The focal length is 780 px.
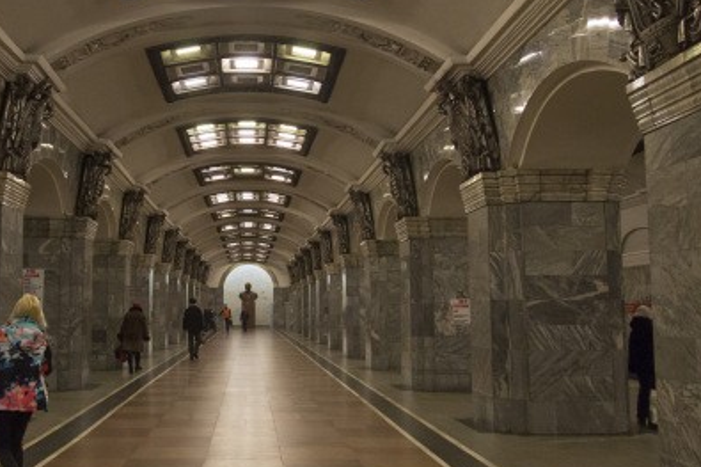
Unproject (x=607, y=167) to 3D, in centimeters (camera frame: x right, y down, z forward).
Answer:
(283, -74, 916)

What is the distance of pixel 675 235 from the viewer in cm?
545

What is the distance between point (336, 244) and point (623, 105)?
1556cm

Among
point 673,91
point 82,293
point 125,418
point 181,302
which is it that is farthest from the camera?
point 181,302

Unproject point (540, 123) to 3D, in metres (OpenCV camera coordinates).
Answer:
(1.97, -1.17, 8.57)

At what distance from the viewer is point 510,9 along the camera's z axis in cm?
802

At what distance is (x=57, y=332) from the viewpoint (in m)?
12.3

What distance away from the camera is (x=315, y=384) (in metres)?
14.1

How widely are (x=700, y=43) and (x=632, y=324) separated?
5.68 m

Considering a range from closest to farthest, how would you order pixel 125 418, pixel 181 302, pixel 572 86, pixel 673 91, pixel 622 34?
pixel 673 91, pixel 622 34, pixel 572 86, pixel 125 418, pixel 181 302

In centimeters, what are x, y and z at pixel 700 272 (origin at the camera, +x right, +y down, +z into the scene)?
(214, 24, 521)

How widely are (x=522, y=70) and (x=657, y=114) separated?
10.1 feet

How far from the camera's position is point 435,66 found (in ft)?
33.9

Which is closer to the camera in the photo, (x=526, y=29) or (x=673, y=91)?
(x=673, y=91)

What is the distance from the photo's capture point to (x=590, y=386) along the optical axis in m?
9.04

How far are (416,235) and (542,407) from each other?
521 cm

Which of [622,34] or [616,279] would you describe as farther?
[616,279]

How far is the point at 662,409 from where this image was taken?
223 inches

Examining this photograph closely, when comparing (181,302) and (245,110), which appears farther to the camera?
(181,302)

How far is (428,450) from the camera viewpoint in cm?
779

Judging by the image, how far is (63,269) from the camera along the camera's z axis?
12566 mm

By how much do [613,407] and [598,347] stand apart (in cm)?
67

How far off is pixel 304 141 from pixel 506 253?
9701 mm
